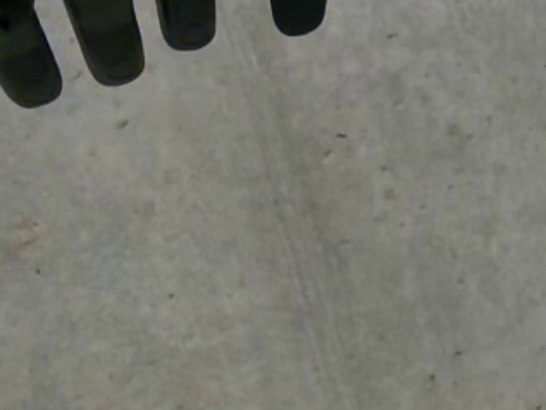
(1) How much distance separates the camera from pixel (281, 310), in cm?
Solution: 67.2 cm
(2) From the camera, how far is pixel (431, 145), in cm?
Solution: 72.7 cm
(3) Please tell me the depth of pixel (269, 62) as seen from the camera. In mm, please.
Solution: 701 mm
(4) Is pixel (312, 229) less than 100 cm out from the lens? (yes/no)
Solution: yes
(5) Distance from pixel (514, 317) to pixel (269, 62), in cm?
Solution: 37.9 cm
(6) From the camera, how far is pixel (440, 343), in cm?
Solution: 70.2 cm
